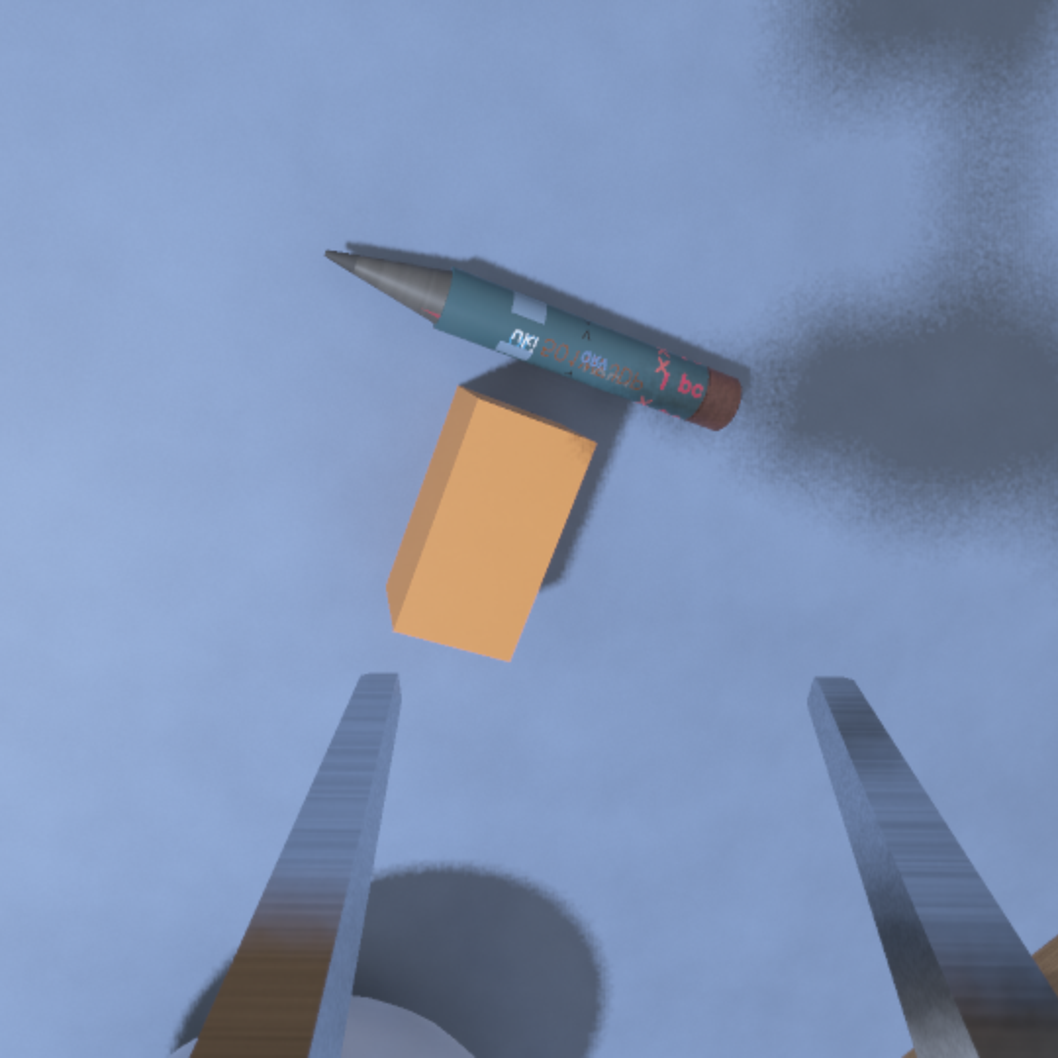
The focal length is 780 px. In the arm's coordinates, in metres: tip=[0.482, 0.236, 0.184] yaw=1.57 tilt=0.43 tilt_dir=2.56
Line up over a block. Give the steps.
Block: at (484, 526)
Where the gripper would land: (491, 525)
Offset right in the picture ≈ -0.002 m
Offset up in the picture ≈ 0.000 m
Picture right, in the arm's axes = (cos(yaw), sin(yaw)) = (cos(1.57), sin(1.57)) = (0.001, 1.000)
Picture up, in the arm's axes = (-sin(yaw), cos(yaw)) = (-1.000, 0.001)
Move = offset right × picture right + offset up × picture up = -0.002 × (0.001, 1.000) + 0.000 × (-1.000, 0.001) = (0.000, -0.002) m
Goal = tip + move = (0.482, 0.236) + (0.000, -0.002) = (0.482, 0.234) m
Length of the move = √(0.000² + (-0.002)²) = 0.002 m
Already lined up (within 0.02 m)? 0.002 < 0.02, so yes
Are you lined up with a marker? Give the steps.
Marker: at (553, 339)
Where the gripper would land: (491, 525)
Offset right in the picture ≈ 0.022 m
Offset up in the picture ≈ 0.047 m
Picture right, in the arm's axes = (cos(yaw), sin(yaw)) = (cos(1.57), sin(1.57)) = (0.001, 1.000)
Picture up, in the arm's axes = (-sin(yaw), cos(yaw)) = (-1.000, 0.001)
Move = offset right × picture right + offset up × picture up = 0.022 × (0.001, 1.000) + 0.047 × (-1.000, 0.001) = (-0.047, 0.022) m
Goal = tip + move = (0.482, 0.236) + (-0.047, 0.022) = (0.435, 0.258) m
Length of the move = √((-0.047)² + 0.022²) = 0.052 m
Lined up (within 0.02 m)? 0.052 ≥ 0.02, so no
